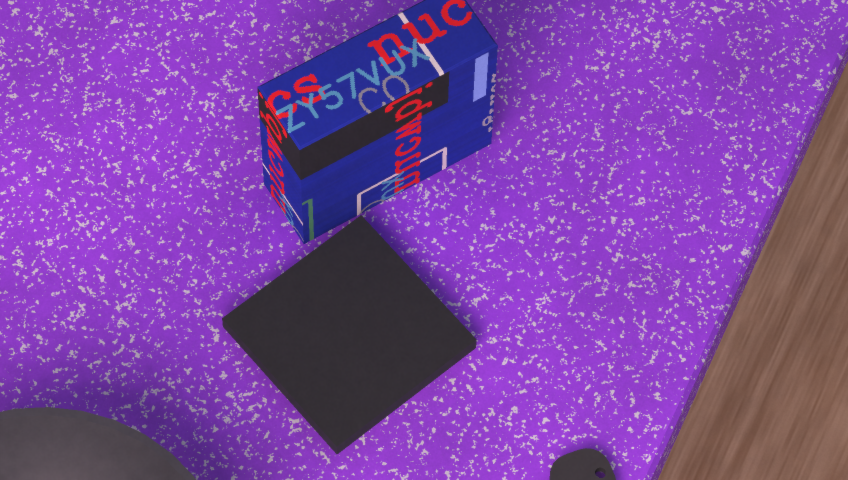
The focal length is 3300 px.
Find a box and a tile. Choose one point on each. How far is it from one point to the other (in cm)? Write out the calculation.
Box: pixel (377, 114), depth ≈ 114.2 cm
Tile: pixel (349, 334), depth ≈ 117.5 cm
Gap across the image ≈ 7.8 cm
Depth gap = 117.5 − 114.2 = 3.3 cm
Straight-line distance = √(gap across the image² + depth gap²) = √(7.8² + 3.3²) = 8.5 cm
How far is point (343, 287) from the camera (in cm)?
118.3
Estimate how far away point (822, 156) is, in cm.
191.0
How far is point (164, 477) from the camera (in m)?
1.124
